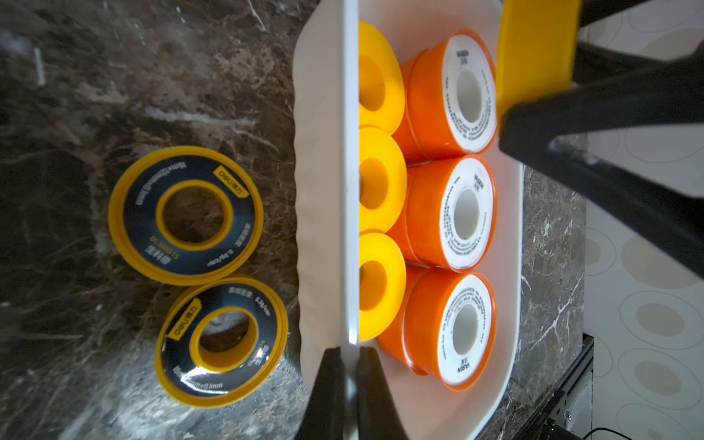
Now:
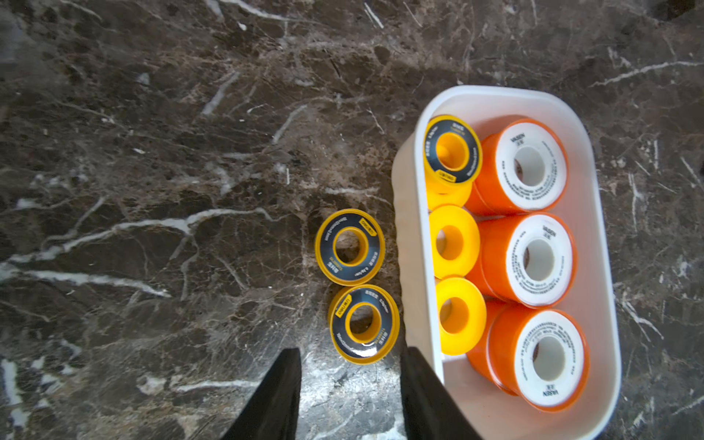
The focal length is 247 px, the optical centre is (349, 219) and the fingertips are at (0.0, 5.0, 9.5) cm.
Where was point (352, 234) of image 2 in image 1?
[208, 195]
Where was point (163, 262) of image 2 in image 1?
out of view
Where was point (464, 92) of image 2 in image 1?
out of view
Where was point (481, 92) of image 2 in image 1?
out of view
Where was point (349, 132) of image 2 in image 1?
[197, 10]
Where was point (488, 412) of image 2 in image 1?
[402, 402]
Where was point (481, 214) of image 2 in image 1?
[407, 153]
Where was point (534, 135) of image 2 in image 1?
[476, 58]
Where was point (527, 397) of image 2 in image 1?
[444, 378]
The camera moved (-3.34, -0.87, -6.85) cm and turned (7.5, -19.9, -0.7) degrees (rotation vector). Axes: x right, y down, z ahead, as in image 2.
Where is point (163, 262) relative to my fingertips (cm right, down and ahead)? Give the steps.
In image 1: out of view, so can't triangulate
Depth: about 17.4 cm
Right of the camera: about -13.1 cm
Down from the camera: about 2.8 cm
From the fingertips = (right, down, depth) - fingertips = (-13.1, 2.8, 17.4) - (0.0, 5.0, 9.5) = (-13.1, -2.2, 7.9) cm
Between the fingers? no
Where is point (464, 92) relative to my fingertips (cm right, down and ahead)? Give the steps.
In image 1: out of view, so can't triangulate
Depth: about 17.6 cm
Right of the camera: about 8.2 cm
Down from the camera: about -8.5 cm
From the fingertips = (right, down, depth) - fingertips = (8.2, -8.5, 17.6) - (0.0, 5.0, 9.5) = (8.2, -13.5, 8.1) cm
Between the fingers? no
